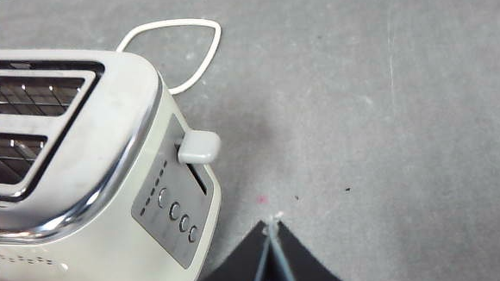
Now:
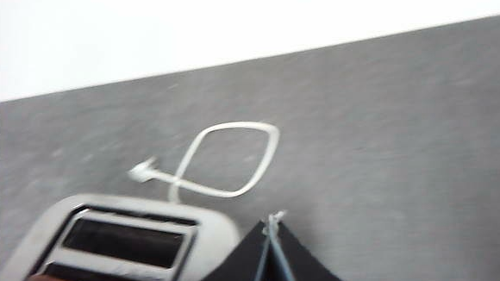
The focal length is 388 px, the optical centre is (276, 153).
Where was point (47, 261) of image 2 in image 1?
out of view
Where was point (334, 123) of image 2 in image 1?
[289, 15]
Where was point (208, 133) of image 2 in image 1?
[138, 33]
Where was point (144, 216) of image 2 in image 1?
[26, 65]
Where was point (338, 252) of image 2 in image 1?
[298, 143]
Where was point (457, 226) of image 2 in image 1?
[435, 104]
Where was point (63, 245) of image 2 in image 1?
out of view
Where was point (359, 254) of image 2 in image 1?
[324, 143]
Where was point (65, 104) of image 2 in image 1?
out of view
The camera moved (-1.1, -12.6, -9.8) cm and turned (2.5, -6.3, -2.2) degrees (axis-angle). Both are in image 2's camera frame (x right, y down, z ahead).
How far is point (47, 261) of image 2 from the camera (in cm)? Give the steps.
In image 1: out of view, so can't triangulate
Estimated depth ≈ 40.3 cm
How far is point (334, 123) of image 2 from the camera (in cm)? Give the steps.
In image 1: (289, 15)
Lens distortion: small
With the camera's turn undone = (289, 15) rotated by (-2.5, 6.3, 2.2) degrees = (337, 34)
Parallax in y = 34 − 123 = -89 px
Pixels from centre = 34 − 153 = -119 px
Depth = (focal length × move down − pixels from centre × move ahead) ÷ parallax = (388 × (-12.6) − (-119) × (-9.8)) ÷ (-89) = (-4888.8 − 1166.2) ÷ (-89) = -6055 ÷ (-89) = 68.0 cm
